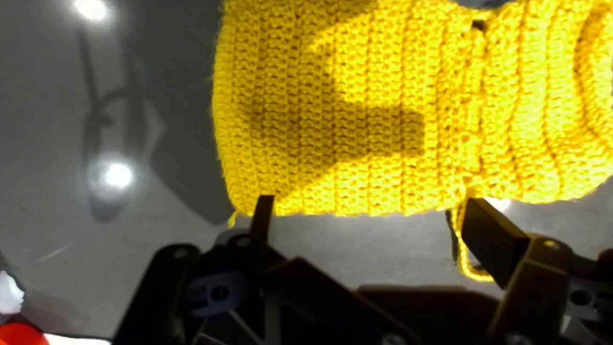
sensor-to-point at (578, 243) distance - 0.289 metres.
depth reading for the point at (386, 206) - 0.227 metres.
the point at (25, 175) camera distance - 0.307 metres.
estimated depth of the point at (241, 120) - 0.226 metres.
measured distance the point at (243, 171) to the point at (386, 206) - 0.096 metres.
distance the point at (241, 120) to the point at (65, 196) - 0.197 metres.
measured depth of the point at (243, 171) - 0.232 metres.
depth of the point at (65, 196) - 0.309 metres.
